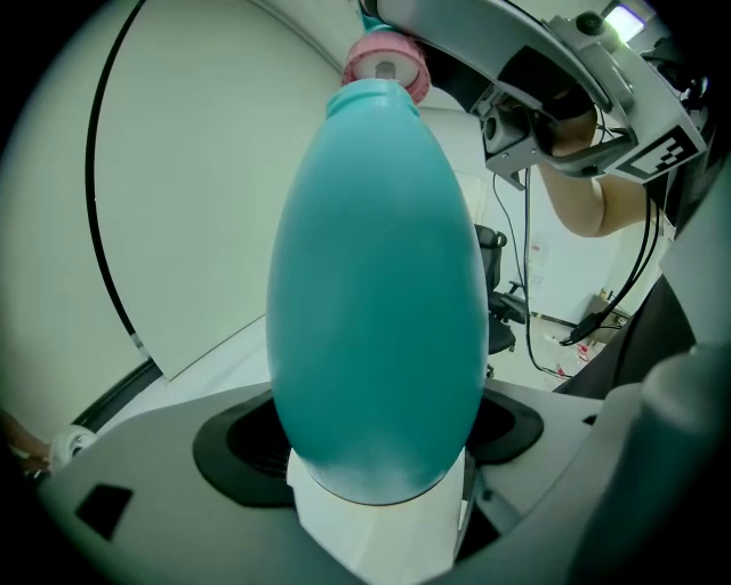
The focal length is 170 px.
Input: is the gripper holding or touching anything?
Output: it looks like it's up against a smooth teal object with a narrow neck, though it's hard to tell if it's gripping it.
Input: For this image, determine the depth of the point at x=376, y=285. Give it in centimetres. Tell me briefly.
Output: The point at x=376, y=285 sits 5.5 cm from the camera.
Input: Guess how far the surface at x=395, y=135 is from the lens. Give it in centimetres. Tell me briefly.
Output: The scene depth at the surface at x=395, y=135 is 5.7 cm.
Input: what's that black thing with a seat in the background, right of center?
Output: an office chair
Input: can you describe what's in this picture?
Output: a fisheye view of a big smooth teal object up close in front of a grey gripper, with a pink ring-shaped piece above it, a person's arm on the right and a pale room behind.
